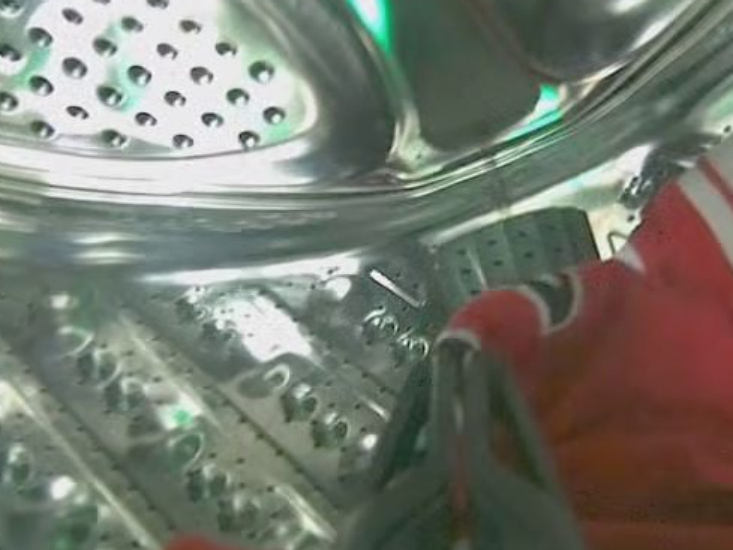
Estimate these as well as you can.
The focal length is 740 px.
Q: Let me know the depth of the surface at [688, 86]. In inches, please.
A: I'd say 12.2 in.
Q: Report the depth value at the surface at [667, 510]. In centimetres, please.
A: It's roughly 15.3 cm from the lens.
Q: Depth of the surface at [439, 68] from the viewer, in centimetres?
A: Around 32.8 cm.
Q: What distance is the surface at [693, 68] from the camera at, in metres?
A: Looks like 0.307 m.
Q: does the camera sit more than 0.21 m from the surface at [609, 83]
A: Yes.
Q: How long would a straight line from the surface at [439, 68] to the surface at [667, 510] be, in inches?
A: It's about 9.0 in.
